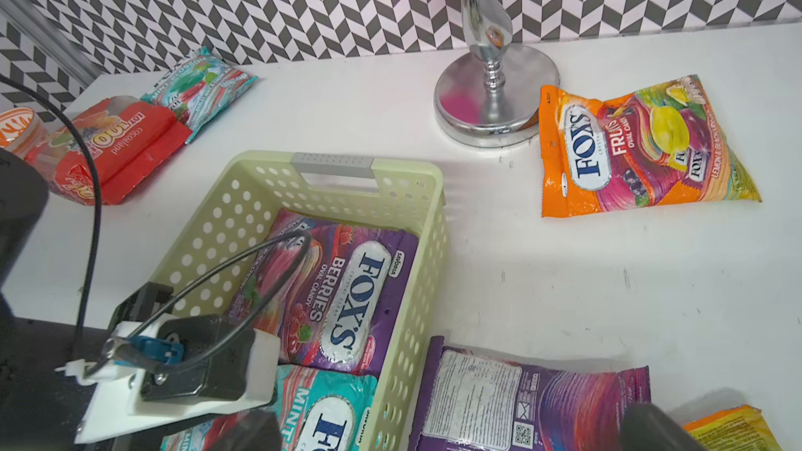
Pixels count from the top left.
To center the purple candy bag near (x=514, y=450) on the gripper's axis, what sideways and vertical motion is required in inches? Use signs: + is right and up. (1.9, -5.6)
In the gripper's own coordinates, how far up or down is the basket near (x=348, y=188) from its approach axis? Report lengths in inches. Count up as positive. -1.7
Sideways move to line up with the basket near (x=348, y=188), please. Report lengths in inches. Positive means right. -3.1
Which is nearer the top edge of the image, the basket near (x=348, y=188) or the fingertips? the basket near (x=348, y=188)
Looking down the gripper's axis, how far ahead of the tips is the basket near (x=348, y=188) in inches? 9.6
